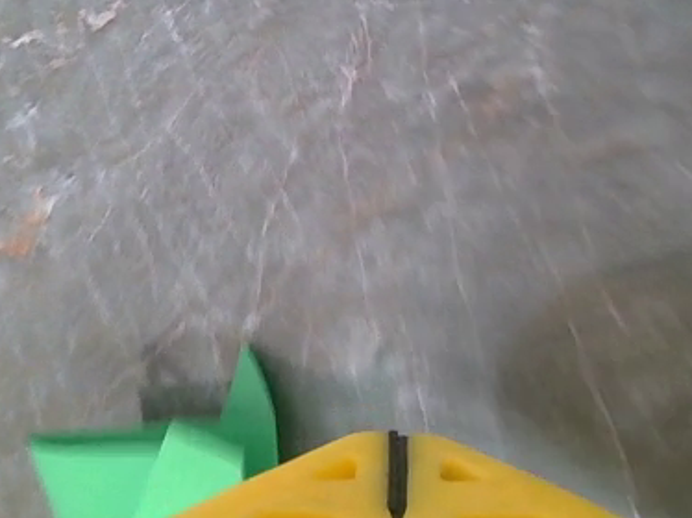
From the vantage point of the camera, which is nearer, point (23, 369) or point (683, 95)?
point (683, 95)

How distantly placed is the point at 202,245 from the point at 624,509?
0.278 ft

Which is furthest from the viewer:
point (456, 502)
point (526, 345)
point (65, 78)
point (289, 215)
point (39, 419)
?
point (39, 419)

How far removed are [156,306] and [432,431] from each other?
68 mm

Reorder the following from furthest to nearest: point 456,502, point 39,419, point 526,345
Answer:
point 39,419 > point 526,345 > point 456,502

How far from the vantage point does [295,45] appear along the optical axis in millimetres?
113

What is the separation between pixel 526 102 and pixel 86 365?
12.7 cm

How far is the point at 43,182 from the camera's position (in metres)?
0.17

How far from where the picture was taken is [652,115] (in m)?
0.08

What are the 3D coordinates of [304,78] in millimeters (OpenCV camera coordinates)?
(-6, -29, 113)

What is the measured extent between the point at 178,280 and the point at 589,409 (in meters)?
0.08

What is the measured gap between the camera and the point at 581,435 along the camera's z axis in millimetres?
95

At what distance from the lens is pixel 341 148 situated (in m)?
0.11

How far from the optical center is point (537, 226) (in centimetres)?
9.2

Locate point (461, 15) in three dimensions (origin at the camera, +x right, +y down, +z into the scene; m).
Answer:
(0.015, -0.032, 0.093)

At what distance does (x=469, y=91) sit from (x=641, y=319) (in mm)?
37

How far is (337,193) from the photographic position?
0.11 m

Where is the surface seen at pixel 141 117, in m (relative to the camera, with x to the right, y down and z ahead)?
(-0.040, -0.028, 0.143)

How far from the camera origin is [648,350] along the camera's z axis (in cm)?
8.6

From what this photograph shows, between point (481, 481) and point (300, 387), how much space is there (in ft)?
0.18

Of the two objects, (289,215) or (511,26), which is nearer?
(511,26)

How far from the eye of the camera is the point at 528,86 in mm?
89

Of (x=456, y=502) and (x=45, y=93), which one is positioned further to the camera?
(x=45, y=93)
